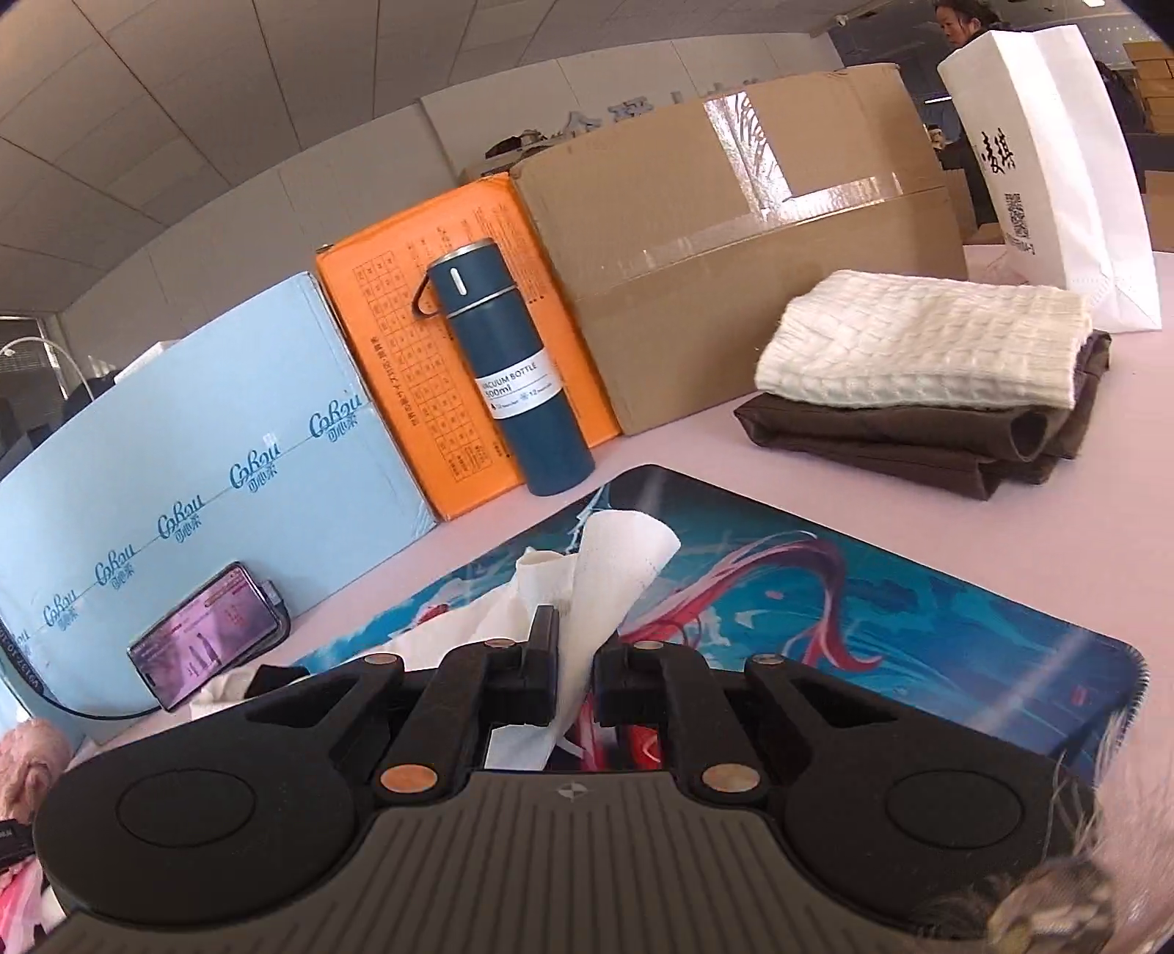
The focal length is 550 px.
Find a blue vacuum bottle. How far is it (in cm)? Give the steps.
Position in the image: (506, 375)
Opposite edges: (444, 256), (560, 492)
Span in the image = √((560 − 444)² + (492 − 256)²) = 263 px
Actual span ≈ 22.3 cm
Distance from the camera = focal length × actual span ÷ span in the image = 550 × 22.3 ÷ 263 = 46.6 cm
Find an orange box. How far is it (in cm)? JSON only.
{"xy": [404, 318], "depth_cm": 47.2}
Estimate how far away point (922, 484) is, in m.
0.266
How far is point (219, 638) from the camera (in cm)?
41.7
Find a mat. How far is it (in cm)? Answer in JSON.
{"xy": [880, 624], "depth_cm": 19.8}
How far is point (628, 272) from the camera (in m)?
0.459
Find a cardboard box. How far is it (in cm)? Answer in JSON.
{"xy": [734, 243], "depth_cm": 44.4}
